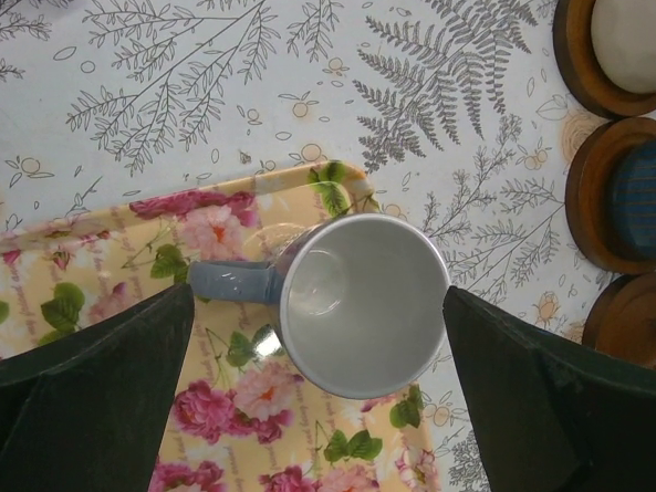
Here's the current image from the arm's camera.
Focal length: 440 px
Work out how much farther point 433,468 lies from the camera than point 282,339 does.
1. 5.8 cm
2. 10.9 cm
2.
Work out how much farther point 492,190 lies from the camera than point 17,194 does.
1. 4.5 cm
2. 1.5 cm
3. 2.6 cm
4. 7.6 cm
4.
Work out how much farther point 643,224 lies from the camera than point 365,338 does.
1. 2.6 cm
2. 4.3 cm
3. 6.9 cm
3.
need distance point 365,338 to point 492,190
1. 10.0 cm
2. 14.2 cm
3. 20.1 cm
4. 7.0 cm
2.
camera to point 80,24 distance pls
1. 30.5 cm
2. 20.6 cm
2.
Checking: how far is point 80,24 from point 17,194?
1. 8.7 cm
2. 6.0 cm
1.
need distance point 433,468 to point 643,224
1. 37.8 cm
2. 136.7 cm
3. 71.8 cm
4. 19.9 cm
4.
